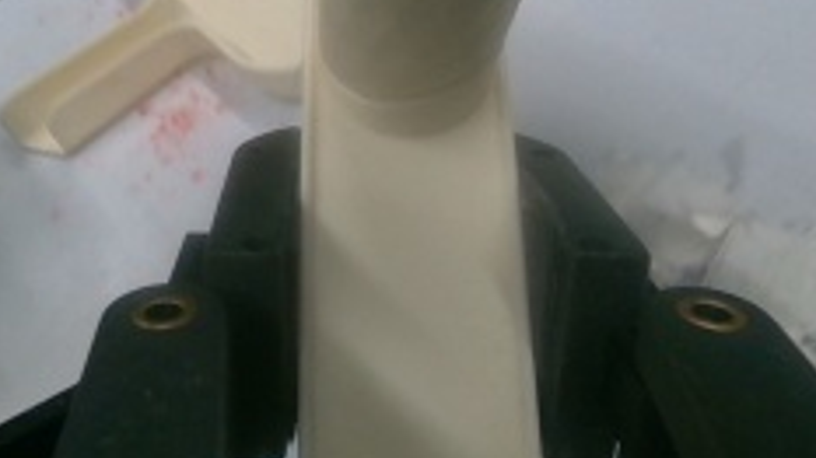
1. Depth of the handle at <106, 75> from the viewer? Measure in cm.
I'd estimate 29.3 centimetres.
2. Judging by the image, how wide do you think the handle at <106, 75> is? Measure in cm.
3.0 centimetres
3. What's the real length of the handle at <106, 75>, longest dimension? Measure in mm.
Best guess, 84 millimetres.
